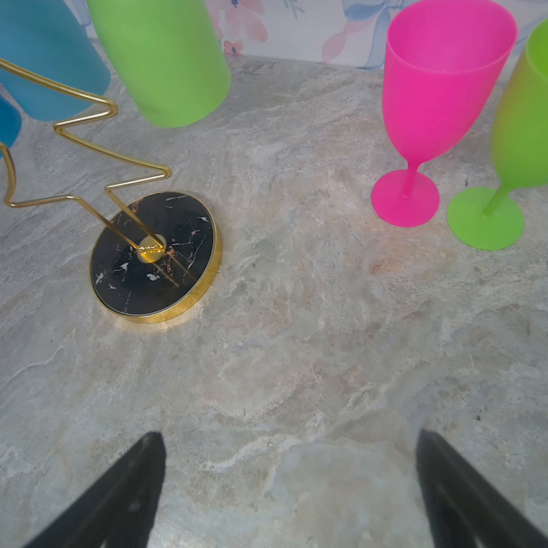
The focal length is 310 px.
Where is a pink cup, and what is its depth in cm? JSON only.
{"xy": [451, 40], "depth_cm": 23.9}
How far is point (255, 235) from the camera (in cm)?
36.6
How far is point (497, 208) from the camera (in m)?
0.331
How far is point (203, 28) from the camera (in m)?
0.218
